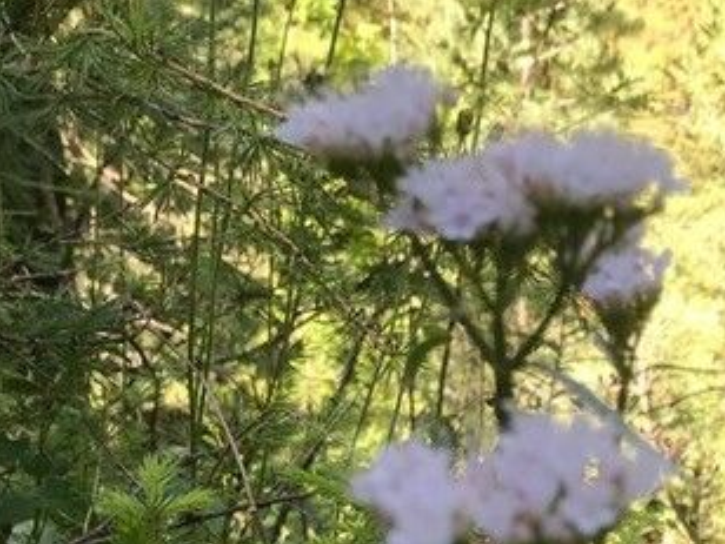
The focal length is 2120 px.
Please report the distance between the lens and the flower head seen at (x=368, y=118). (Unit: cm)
43.3 centimeters
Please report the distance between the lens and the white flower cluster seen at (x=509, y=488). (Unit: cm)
40.9 centimeters
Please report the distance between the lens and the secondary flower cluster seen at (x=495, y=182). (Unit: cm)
42.1 centimeters
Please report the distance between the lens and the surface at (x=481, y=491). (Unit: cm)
41.1 centimeters
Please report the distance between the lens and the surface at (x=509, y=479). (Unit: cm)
41.0 centimeters
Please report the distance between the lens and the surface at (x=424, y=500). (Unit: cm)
40.8 centimeters
